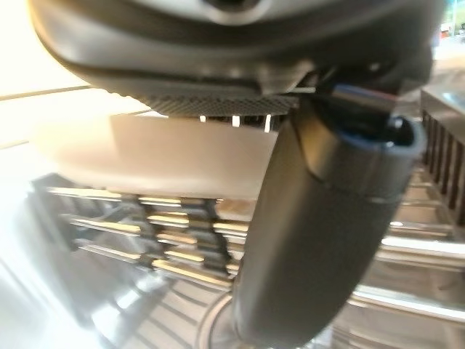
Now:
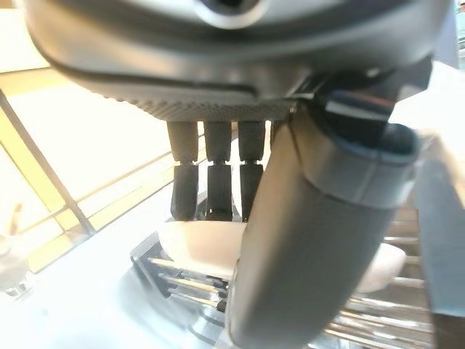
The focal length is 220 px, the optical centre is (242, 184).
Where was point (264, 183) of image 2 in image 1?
moved
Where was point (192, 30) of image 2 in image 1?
on the gripper
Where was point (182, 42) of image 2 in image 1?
on the gripper
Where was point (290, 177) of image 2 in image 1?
moved
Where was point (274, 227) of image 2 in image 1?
moved
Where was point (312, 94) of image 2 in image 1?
on the gripper
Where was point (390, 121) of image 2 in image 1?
on the gripper
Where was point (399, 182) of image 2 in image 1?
on the gripper
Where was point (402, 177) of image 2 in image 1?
on the gripper
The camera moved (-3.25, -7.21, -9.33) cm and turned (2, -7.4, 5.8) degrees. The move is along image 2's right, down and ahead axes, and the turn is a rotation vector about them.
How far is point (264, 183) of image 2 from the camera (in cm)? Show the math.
Match in image 1: it moved, so can't triangulate
Depth by eye ≈ 7.3 cm
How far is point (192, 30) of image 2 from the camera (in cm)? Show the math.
Match in image 1: it moves with the camera, so can't triangulate
Depth by eye ≈ 4.2 cm
